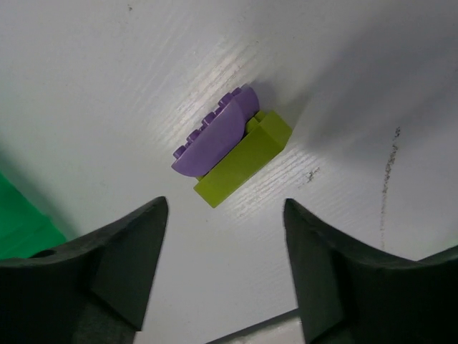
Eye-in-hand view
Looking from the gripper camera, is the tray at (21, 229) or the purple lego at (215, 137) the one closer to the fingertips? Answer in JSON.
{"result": "purple lego"}
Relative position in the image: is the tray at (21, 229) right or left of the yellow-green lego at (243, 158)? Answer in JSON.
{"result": "left"}
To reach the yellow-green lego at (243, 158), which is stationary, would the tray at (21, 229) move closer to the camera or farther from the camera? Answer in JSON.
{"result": "closer"}
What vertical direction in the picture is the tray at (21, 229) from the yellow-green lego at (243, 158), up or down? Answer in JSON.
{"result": "down"}
